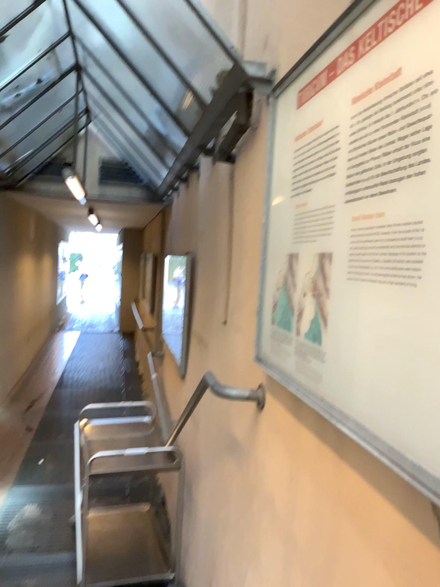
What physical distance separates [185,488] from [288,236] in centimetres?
211

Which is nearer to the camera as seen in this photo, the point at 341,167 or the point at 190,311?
the point at 341,167

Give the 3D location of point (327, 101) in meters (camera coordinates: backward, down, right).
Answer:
(-1.15, -0.45, 0.25)

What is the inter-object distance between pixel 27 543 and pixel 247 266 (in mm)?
2592

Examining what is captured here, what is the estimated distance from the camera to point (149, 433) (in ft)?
11.1

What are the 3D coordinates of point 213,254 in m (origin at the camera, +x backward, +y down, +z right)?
(-2.78, -0.21, -0.04)

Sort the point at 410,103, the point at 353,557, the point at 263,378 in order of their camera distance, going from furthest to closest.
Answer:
the point at 263,378, the point at 353,557, the point at 410,103

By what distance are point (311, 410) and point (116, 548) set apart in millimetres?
2289

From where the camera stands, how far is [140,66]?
2631 mm

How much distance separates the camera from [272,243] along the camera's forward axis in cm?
150

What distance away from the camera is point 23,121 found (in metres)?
3.86

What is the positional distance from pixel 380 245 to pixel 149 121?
2616mm

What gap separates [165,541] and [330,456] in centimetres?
243

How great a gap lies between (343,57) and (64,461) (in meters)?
4.40

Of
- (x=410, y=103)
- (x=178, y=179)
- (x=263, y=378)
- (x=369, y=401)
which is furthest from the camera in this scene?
(x=178, y=179)

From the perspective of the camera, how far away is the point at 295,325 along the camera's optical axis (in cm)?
129

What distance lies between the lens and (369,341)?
36.4 inches

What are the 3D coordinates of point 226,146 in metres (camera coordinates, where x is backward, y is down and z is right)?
(-2.23, -0.66, 0.03)

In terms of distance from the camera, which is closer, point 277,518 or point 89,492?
point 277,518

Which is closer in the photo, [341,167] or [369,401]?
[369,401]

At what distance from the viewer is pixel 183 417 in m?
2.40

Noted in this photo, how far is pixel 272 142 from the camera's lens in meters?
1.53

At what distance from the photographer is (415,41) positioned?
81 cm
